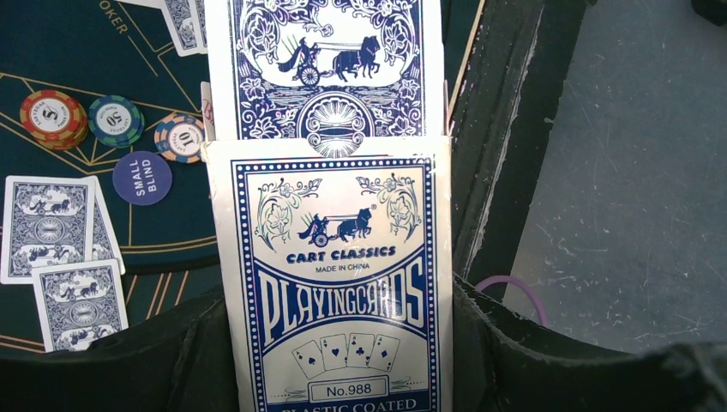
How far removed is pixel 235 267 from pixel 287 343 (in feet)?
0.104

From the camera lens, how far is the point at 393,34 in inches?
3.89

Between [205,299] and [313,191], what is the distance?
42 mm

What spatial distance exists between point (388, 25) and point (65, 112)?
310 millimetres

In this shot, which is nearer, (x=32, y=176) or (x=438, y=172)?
(x=438, y=172)

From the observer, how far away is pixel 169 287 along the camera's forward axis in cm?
32.6

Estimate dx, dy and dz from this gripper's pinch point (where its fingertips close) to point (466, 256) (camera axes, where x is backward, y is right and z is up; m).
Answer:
(-0.232, 0.109, -0.024)

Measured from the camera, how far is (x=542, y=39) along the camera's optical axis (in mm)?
399

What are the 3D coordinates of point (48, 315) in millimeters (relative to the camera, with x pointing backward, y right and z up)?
(-305, -269, -89)

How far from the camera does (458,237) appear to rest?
1.248ft

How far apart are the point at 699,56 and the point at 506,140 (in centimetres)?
28.4

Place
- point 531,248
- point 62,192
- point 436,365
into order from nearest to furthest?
point 436,365 → point 62,192 → point 531,248

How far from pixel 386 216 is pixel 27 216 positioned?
0.350 meters

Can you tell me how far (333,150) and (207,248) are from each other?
0.276 metres

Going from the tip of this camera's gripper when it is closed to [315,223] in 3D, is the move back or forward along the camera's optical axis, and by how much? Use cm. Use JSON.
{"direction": "back", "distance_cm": 5.2}

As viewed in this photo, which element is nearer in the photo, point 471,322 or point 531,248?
point 471,322

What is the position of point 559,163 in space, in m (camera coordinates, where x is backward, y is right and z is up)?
(-0.402, 0.208, 0.050)

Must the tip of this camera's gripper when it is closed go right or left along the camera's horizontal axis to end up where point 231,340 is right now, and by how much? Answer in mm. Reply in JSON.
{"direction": "left", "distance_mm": 29}

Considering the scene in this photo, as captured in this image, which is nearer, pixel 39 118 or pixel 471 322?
pixel 471 322

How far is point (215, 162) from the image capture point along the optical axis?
0.091 metres

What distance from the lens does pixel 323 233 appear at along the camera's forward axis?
9.7cm

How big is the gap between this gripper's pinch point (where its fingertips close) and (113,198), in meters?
0.272

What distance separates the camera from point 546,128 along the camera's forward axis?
0.399 m

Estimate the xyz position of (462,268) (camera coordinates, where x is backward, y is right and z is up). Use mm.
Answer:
(-380, 96, -61)

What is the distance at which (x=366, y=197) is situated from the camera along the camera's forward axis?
98 mm

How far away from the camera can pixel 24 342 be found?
11.95 inches

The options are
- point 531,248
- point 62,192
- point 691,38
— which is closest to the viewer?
point 62,192
